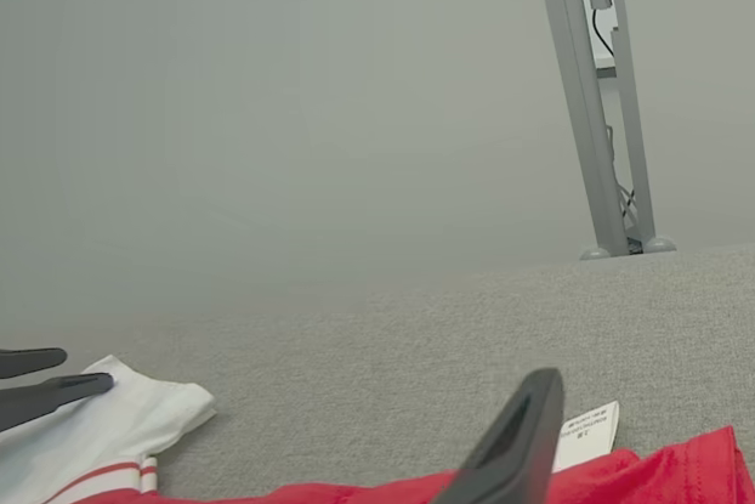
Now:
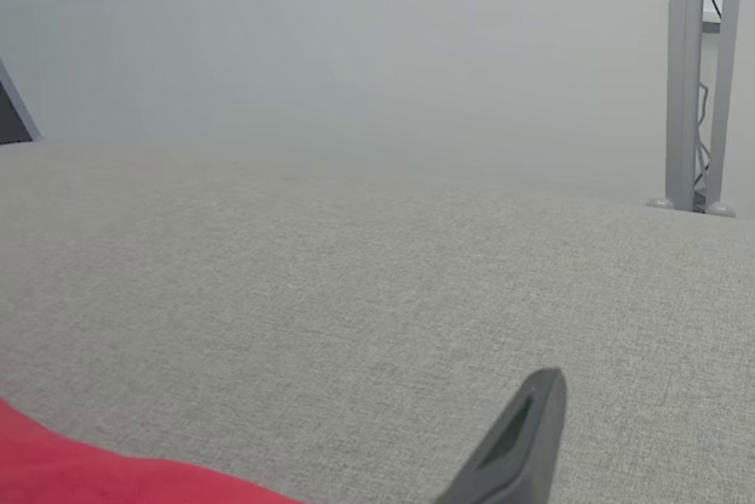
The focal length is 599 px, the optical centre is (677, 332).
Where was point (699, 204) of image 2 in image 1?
[635, 245]
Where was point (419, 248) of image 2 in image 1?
[350, 372]
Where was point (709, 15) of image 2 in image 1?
[602, 59]
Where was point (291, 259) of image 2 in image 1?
[195, 426]
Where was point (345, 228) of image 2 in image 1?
[254, 371]
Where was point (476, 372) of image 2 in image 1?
out of view
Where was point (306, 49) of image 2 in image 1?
[168, 183]
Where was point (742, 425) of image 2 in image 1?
out of view
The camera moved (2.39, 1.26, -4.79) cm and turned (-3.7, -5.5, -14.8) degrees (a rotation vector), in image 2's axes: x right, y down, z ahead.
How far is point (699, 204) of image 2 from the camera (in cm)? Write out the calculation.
Match in image 1: (635, 245)
Lens distortion: small
Without the rotation = (635, 245) rotated by (3.7, 5.5, 14.8) degrees = (721, 205)
Disparity in x = 721 − 699 = 22 px
Pixels from centre = 721 − 677 = 44 px
Depth = (focal length × move right − pixels from centre × move ahead) / disparity = (599 × 2.39 − 44 × (-4.79)) / 22 = (1431.61 − (-210.76)) / 22 = 1642.37 / 22 = 74.7 cm
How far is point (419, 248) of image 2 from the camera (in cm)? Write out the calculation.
Match in image 1: (350, 372)
Lens distortion: small
Without the rotation = (350, 372) rotated by (3.7, 5.5, 14.8) degrees = (425, 259)
Disparity in y = 259 − 248 = 11 px
Pixels from centre = 259 − 332 = -73 px
Depth = (focal length × move down − pixels from centre × move ahead) / disparity = (599 × 1.26 − (-73) × (-4.79)) / 11 = (754.74 − 349.67) / 11 = 405.07 / 11 = 36.8 cm
